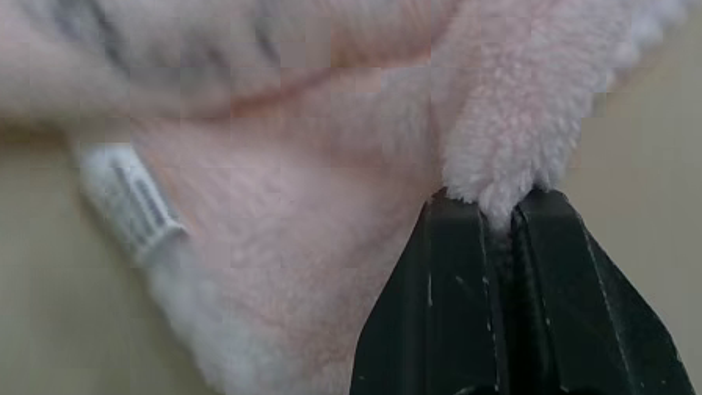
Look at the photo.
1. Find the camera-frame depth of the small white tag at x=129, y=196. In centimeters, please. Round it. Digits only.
11
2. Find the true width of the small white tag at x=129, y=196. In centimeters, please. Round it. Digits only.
1
